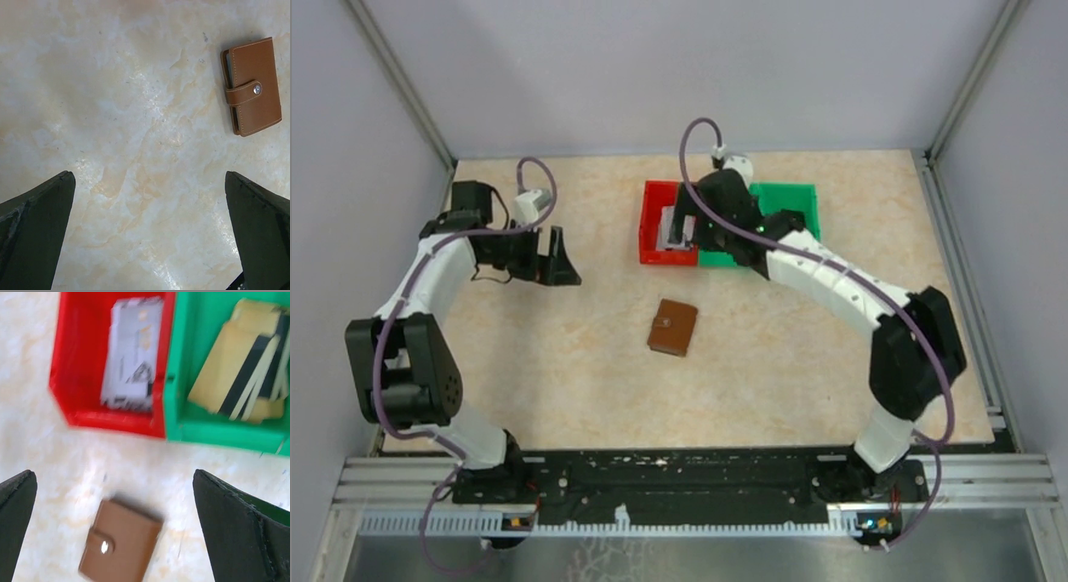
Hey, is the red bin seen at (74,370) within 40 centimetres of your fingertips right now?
Yes

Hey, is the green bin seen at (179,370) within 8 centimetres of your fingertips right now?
No

